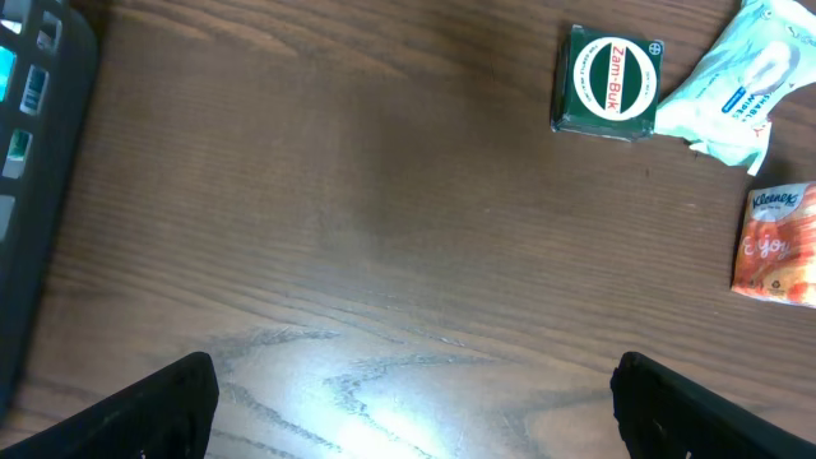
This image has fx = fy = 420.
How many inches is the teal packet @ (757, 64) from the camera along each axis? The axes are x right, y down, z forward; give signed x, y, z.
(8.8, -4.2, 10.4)

